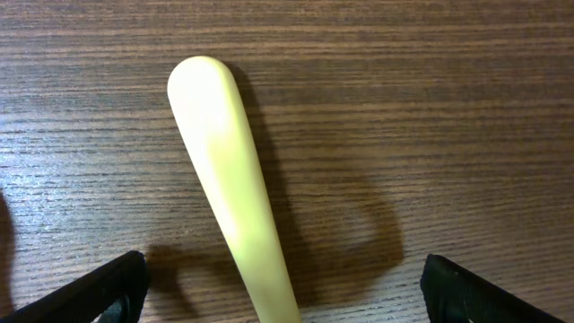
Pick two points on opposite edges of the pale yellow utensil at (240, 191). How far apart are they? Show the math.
Real span ≈ 1.9 cm
Endpoints: (209, 202), (264, 183)
Span in the image = sqrt((264 - 209)^2 + (202 - 183)^2) = 58 px
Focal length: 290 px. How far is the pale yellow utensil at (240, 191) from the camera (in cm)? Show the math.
Distance = focal length * real span / span in the image = 290 * 1.9 / 58 = 9.5 cm
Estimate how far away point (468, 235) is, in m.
0.111
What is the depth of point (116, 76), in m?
0.099
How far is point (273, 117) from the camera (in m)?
0.104
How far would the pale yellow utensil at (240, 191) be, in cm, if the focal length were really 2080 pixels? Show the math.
Distance = focal length * real span / span in the image = 2080 * 1.9 / 58 = 68.1 cm
